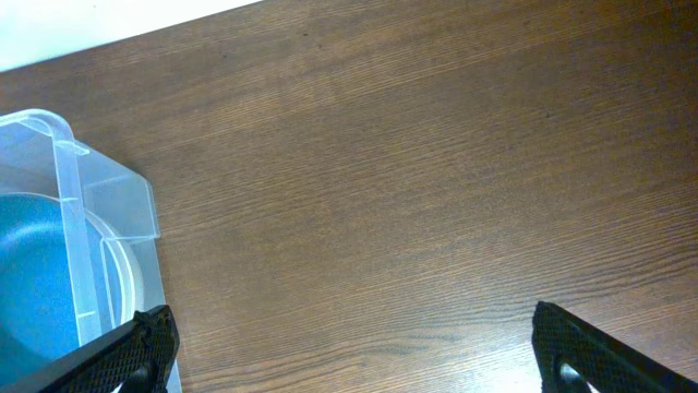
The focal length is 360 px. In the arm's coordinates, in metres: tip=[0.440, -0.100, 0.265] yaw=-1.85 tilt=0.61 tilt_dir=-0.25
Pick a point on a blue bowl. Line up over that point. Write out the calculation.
Blue bowl: at (37, 310)
Where the gripper would land: (352, 276)
Error right in the image ≈ -0.304 m
Error up in the image ≈ -0.033 m
Image right, in the arm's axes = (cos(yaw), sin(yaw)) = (cos(-1.85), sin(-1.85)) = (-0.276, -0.961)
Image up, in the arm's axes = (-sin(yaw), cos(yaw)) = (0.961, -0.276)
Move = error right × image right + error up × image up = -0.304 × (-0.276, -0.961) + (-0.033) × (0.961, -0.276) = (0.052, 0.301) m
New position = tip + move = (0.440, -0.100) + (0.052, 0.301) = (0.492, 0.201) m
Distance to move = √(0.052² + 0.301²) = 0.305 m
Lined up before moving (within 0.02 m)? 0.305 ≥ 0.02, so no
